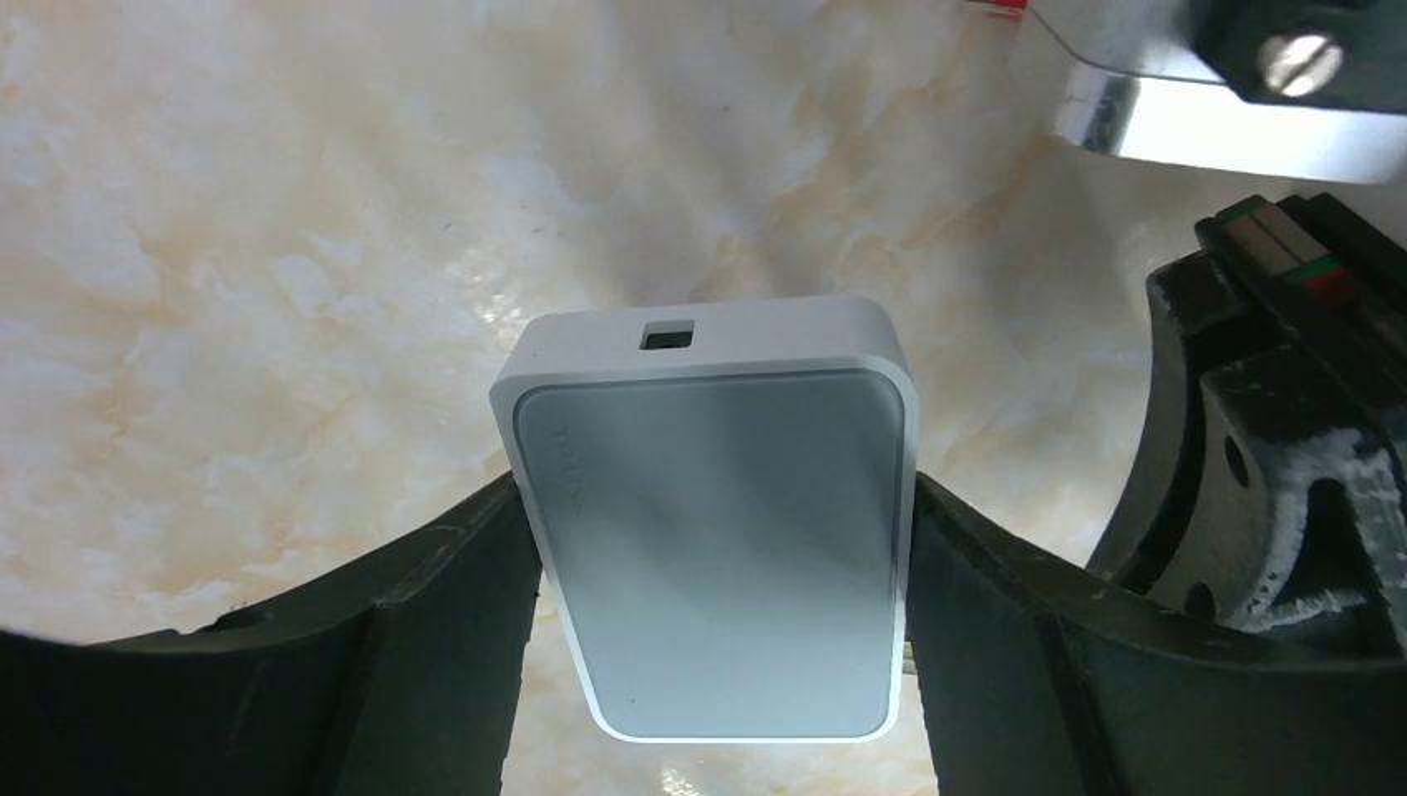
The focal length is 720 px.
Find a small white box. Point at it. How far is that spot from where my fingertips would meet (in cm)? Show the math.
Where the fingertips would meet: pixel (715, 491), depth ≈ 14.9 cm
Small white box: pixel (710, 422), depth ≈ 11.1 cm
Forward = object depth − fingertip depth = 11.1 − 14.9 = -3.8 cm
Right of the fingertips ≈ -0.1 cm
Down from the fingertips ≈ -1.6 cm
Total distance = √(forward² + right² + down²) = √((-3.8)² + (-0.1)² + (-1.6)²) = 4.1 cm
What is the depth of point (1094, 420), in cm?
21.3
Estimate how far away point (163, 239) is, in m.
0.182
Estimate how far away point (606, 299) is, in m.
0.193
